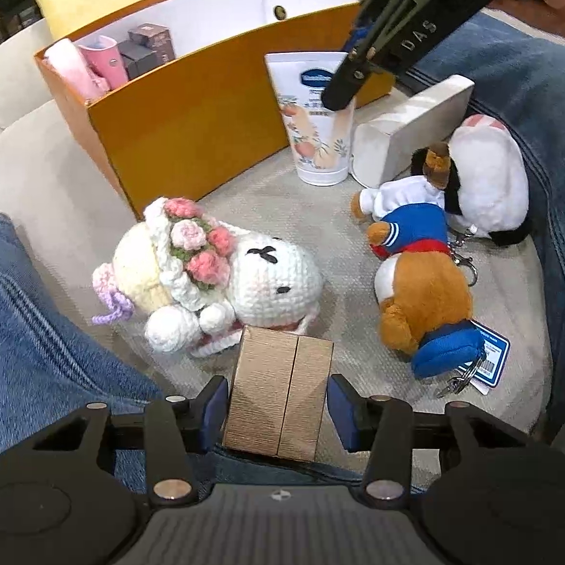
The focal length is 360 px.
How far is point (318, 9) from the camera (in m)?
0.311
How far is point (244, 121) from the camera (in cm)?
23.9
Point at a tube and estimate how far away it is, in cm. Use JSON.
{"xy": [317, 138], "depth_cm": 23.3}
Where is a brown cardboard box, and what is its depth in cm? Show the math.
Pixel: (278, 391)
Opposite edges: (267, 455), (287, 332)
Span in the image = sqrt((287 - 267)^2 + (455 - 332)^2) = 125 px
Actual span ≈ 5.1 cm
Distance = focal length * actual span / span in the image = 360 * 5.1 / 125 = 14.7 cm
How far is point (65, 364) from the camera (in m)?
0.163
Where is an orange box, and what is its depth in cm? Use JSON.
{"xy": [191, 134], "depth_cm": 21.7}
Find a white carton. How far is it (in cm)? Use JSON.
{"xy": [414, 119], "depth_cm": 22.2}
